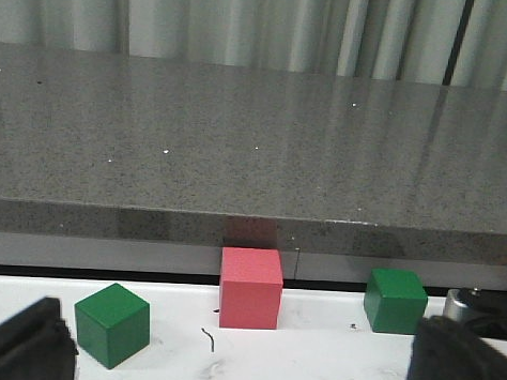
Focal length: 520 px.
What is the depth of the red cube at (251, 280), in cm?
53.3
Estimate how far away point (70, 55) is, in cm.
101.7
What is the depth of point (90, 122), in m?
0.728
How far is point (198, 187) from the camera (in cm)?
59.2
